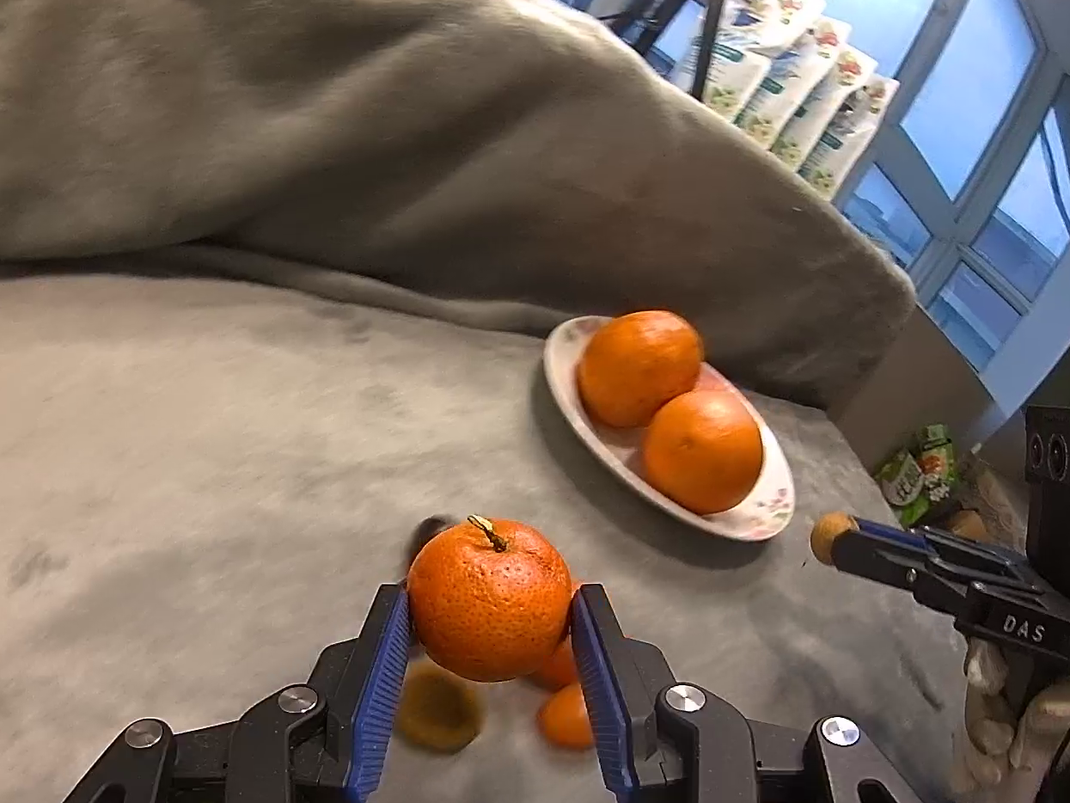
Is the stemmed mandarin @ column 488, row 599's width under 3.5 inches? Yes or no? Yes
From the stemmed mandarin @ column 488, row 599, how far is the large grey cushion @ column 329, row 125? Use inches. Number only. 8.9
